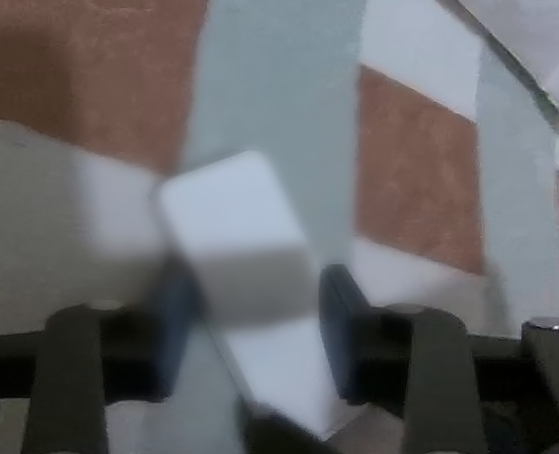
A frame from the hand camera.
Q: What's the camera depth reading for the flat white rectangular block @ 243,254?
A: 17.2 cm
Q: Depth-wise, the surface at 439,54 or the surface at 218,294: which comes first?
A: The surface at 218,294
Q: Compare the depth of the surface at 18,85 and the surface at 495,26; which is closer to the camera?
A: The surface at 18,85
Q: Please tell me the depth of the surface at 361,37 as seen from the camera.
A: 23.8 cm
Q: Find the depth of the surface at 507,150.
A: 28.0 cm
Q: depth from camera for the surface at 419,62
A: 25.5 cm
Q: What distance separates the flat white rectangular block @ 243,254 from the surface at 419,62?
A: 12.9 cm
